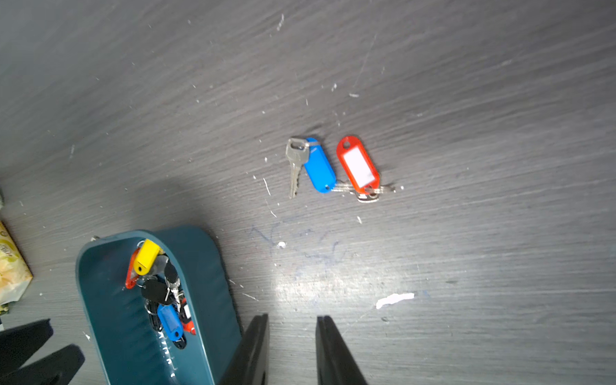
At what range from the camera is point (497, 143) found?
0.17 metres

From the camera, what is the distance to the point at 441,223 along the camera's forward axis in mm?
187

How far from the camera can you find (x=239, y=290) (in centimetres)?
26.4

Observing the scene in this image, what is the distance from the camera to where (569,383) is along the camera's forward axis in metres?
0.17

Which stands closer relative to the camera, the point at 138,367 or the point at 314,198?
the point at 314,198

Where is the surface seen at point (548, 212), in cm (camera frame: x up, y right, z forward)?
(-1.3, 16.4, 16.5)

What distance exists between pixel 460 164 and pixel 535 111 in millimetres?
51

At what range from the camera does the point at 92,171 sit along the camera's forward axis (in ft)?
1.07

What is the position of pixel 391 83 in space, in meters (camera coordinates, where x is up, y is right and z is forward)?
(0.079, 0.065, 0.185)

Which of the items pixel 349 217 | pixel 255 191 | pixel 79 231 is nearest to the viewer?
pixel 349 217

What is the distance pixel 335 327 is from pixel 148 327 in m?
0.32

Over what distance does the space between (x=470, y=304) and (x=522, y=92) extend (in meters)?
0.15

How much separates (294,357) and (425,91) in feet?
0.89

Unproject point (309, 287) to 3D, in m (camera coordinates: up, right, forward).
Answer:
(-0.090, 0.000, 0.234)

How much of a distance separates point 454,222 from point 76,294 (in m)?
0.59

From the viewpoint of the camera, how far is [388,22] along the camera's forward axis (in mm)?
180

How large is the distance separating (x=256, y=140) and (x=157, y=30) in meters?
0.17

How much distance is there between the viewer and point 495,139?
16.9 centimetres

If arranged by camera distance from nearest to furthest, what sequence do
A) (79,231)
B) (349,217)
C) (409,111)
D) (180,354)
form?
(409,111), (349,217), (180,354), (79,231)

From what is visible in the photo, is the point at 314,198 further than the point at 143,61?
No

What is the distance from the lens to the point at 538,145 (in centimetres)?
16.2

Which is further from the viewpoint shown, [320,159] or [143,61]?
[143,61]

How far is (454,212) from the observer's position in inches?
7.22
